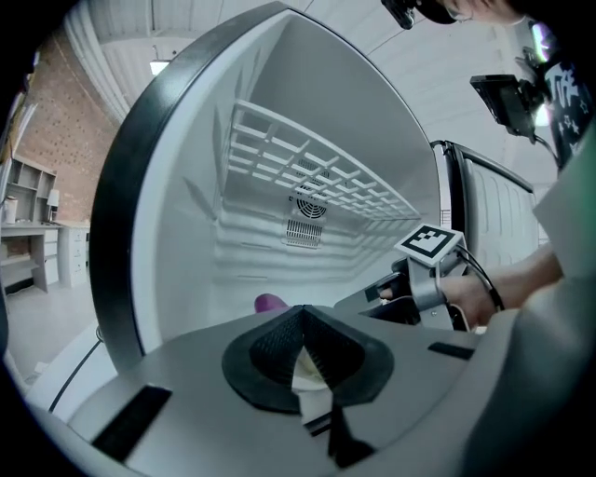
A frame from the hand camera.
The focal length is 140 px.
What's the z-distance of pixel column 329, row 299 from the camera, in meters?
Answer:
Approx. 0.344 meters
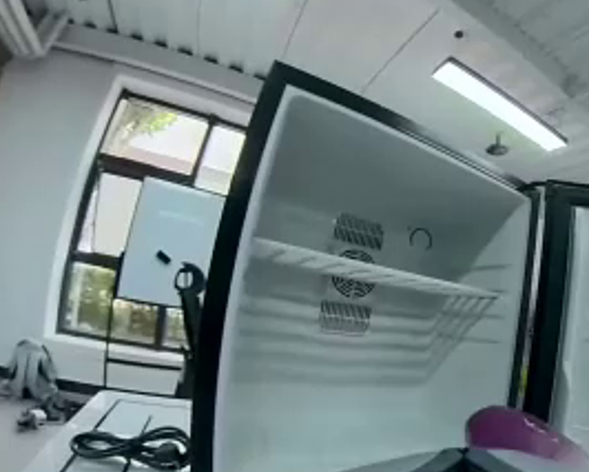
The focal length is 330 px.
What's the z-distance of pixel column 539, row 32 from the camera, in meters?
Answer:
Approx. 1.615 meters
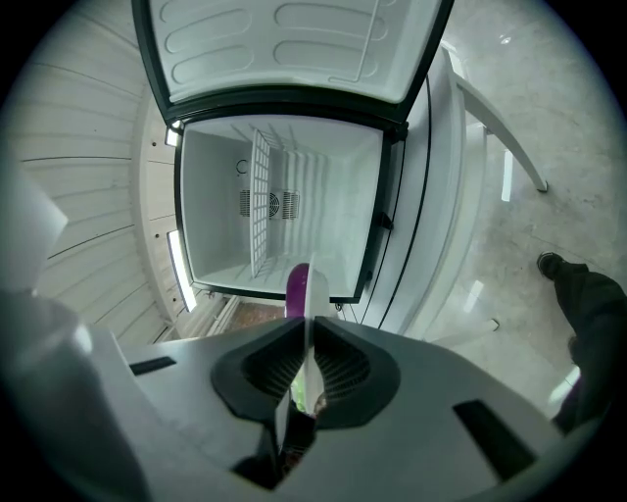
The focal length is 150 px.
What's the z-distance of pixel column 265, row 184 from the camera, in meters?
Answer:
Approx. 0.393 meters
